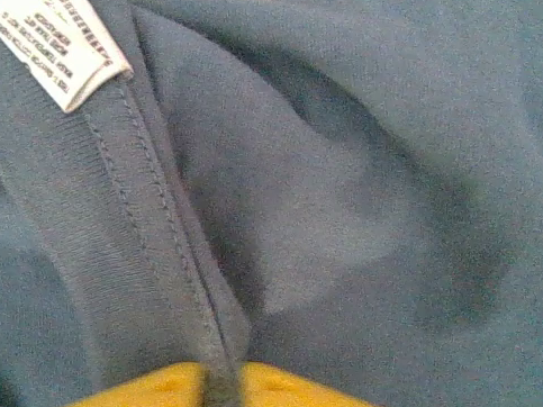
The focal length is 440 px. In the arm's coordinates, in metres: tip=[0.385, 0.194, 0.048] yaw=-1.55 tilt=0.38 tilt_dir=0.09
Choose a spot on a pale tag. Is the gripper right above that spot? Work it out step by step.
Pale tag: pixel (55, 36)
Spot straight below the gripper: (224, 380)
Offset right in the image ≈ -0.033 m
Offset up in the image ≈ 0.071 m
Image right, in the arm's axes = (cos(yaw), sin(yaw)) = (cos(-1.55), sin(-1.55)) = (0.021, -1.000)
Image up, in the arm's axes = (-sin(yaw), cos(yaw)) = (1.000, 0.021)
Move = offset right × image right + offset up × image up = -0.033 × (0.021, -1.000) + 0.071 × (1.000, 0.021) = (0.070, 0.034) m
Goal = tip + move = (0.385, 0.194) + (0.070, 0.034) = (0.455, 0.228) m
Distance to move = √(0.070² + 0.034²) = 0.078 m
Lined up (within 0.02 m)? 0.078 ≥ 0.02, so no
